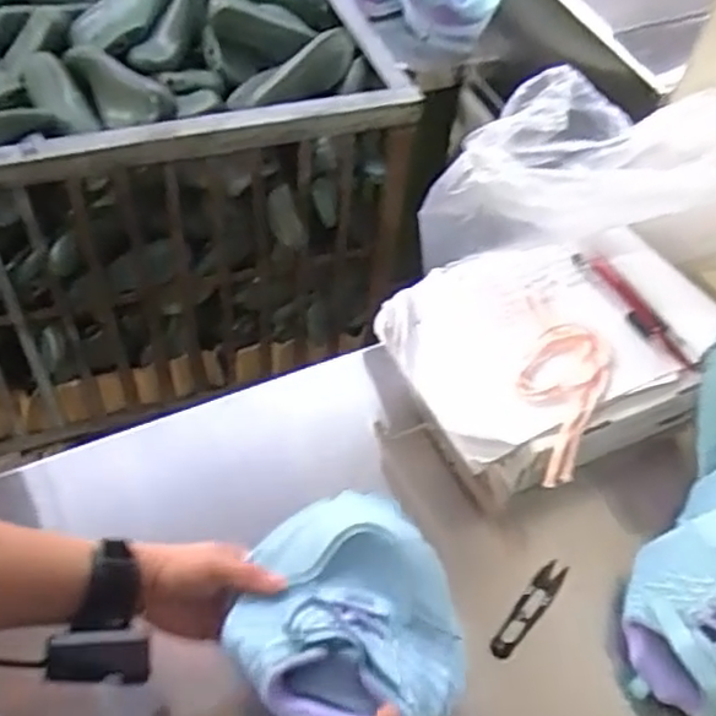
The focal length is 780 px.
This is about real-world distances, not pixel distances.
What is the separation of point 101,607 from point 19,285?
2.533 ft

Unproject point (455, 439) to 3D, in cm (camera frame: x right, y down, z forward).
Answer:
(8.4, 7.1, 69.0)

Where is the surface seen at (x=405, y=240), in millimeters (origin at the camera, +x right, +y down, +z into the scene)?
(80, -200, 1342)

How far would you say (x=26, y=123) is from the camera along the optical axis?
1.026m

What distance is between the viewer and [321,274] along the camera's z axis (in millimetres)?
1390

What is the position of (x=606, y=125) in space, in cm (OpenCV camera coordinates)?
(22.7, -21.3, 73.1)

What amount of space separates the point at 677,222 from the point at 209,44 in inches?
32.57

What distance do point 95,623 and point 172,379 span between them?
0.905m

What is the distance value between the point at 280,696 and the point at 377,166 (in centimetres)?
92.6

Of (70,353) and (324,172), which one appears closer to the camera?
(324,172)

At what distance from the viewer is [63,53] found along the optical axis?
1.149m

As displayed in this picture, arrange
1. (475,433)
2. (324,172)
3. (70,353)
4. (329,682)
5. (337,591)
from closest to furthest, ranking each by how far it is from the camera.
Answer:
(329,682)
(337,591)
(475,433)
(324,172)
(70,353)

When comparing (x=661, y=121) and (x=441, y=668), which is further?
(x=661, y=121)

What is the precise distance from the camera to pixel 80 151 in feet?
3.294

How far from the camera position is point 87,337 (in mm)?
1321

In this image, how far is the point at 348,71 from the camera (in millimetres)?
1181

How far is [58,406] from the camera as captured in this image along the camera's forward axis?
1.379 m

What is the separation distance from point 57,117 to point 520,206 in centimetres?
68.9

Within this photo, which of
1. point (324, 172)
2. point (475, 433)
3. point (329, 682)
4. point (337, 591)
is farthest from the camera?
point (324, 172)

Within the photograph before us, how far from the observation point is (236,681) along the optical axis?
632 mm

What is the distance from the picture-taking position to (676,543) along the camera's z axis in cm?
66.9

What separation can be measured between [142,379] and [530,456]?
0.890 meters

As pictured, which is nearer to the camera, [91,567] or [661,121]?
[91,567]
